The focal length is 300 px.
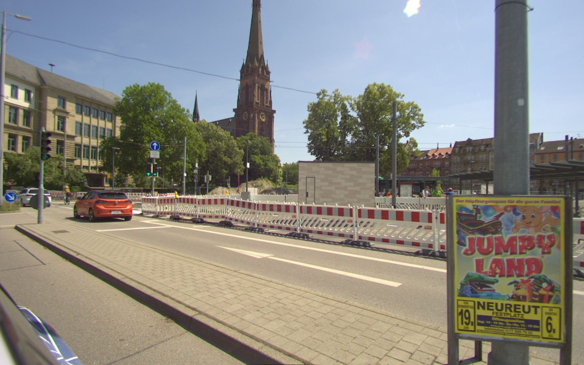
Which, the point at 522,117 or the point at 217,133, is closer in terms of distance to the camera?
the point at 522,117

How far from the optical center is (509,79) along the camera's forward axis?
75.9 inches

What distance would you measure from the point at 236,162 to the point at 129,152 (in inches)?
832

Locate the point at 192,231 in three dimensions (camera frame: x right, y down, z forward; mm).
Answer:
(-3441, 1757, 10941)

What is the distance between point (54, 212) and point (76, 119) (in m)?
51.2

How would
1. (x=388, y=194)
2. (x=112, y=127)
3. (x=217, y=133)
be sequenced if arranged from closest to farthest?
1. (x=388, y=194)
2. (x=217, y=133)
3. (x=112, y=127)

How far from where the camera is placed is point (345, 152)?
170 feet

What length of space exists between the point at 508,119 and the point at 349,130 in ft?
191

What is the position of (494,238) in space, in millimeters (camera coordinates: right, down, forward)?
(7565, 2040, 11083)

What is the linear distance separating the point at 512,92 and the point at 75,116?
74.5m

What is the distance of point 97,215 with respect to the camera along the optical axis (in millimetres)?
13139

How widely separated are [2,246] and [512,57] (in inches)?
422

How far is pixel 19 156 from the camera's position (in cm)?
5199

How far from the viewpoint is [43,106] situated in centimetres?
5553

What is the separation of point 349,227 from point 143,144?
50998 mm

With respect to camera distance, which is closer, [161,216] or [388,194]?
[161,216]

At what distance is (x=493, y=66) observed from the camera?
6.56 feet

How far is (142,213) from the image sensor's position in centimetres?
1846

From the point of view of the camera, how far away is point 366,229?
1329 cm

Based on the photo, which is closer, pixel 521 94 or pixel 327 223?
pixel 521 94

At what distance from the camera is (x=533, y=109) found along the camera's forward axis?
187 cm

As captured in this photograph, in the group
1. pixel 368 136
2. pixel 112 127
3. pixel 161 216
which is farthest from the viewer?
pixel 112 127

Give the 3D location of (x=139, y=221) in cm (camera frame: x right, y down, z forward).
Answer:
(-705, 188, 1448)
